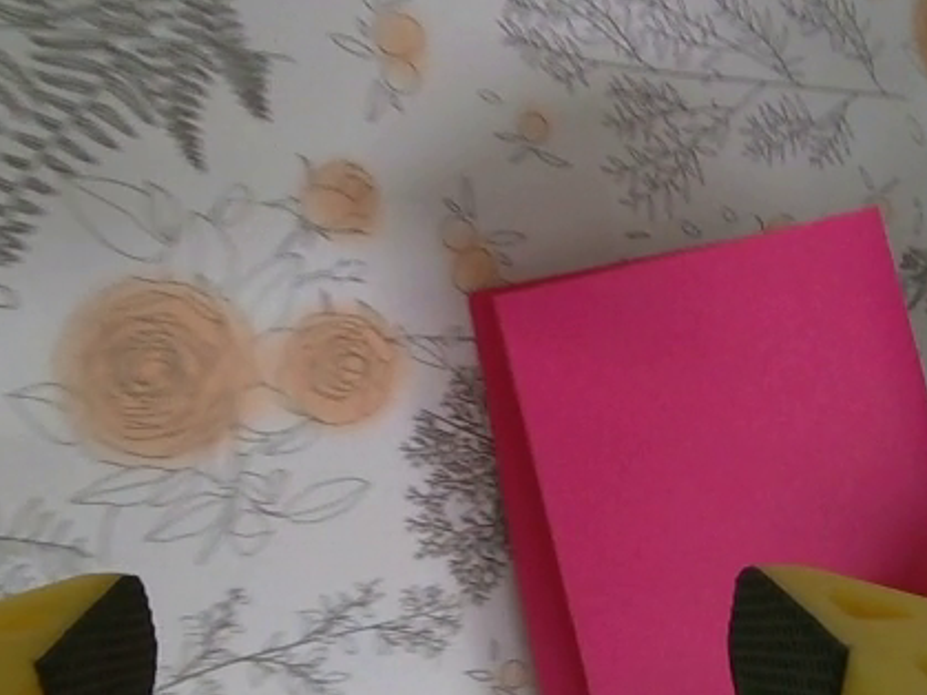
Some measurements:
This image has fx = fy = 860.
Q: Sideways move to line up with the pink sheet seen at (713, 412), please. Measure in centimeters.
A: right 5.8 cm
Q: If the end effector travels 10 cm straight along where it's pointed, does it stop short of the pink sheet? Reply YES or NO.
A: NO
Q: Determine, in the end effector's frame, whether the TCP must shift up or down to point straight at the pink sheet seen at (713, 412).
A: down
